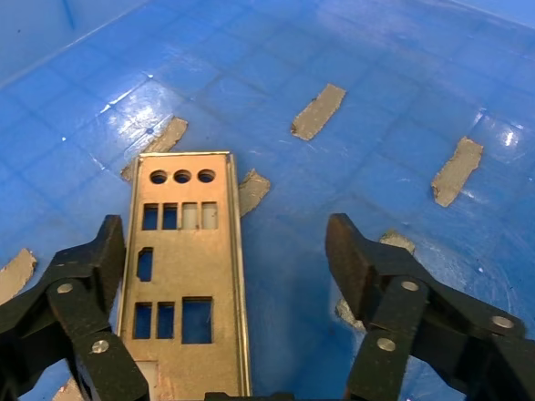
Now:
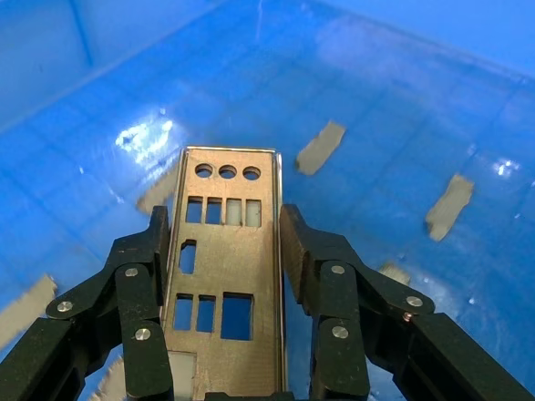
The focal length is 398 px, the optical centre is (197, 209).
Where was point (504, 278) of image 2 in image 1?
[515, 245]
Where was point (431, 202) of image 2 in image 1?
[437, 167]
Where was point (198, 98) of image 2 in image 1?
[188, 62]
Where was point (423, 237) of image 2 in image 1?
[429, 203]
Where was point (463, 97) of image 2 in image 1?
[471, 56]
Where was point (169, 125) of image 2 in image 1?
[158, 90]
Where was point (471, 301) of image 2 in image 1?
[480, 269]
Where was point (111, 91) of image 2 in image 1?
[95, 56]
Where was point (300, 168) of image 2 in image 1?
[297, 132]
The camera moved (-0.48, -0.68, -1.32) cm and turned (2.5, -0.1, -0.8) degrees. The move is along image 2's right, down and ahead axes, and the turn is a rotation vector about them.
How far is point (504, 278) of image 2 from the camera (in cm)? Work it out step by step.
Same point in image 1: (515, 245)
Lens distortion: small
Without the rotation = (515, 245) rotated by (-2.5, 0.1, 0.8) degrees = (517, 267)
Parallax in x = 517 - 504 = 13 px
Pixels from centre = 517 - 197 = 320 px
Depth = (focal length · move right - pixels from centre · move ahead) / parallax = (398 · (-0.48) - 320 · (-1.32)) / 13 = (-191.04 - (-422.4)) / 13 = 231.36 / 13 = 17.8 cm
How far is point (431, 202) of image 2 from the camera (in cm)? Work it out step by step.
Same point in image 1: (437, 167)
Lens distortion: small
Without the rotation = (437, 167) rotated by (-2.5, 0.1, 0.8) degrees = (438, 188)
Parallax in y = 188 - 202 = -14 px
Pixels from centre = 188 - 209 = -21 px
Depth = (focal length · move down - pixels from centre · move ahead) / parallax = (398 · (-0.68) - (-21) · (-1.32)) / (-14) = (-270.64 - 27.72) / (-14) = -298.36 / (-14) = 21.3 cm
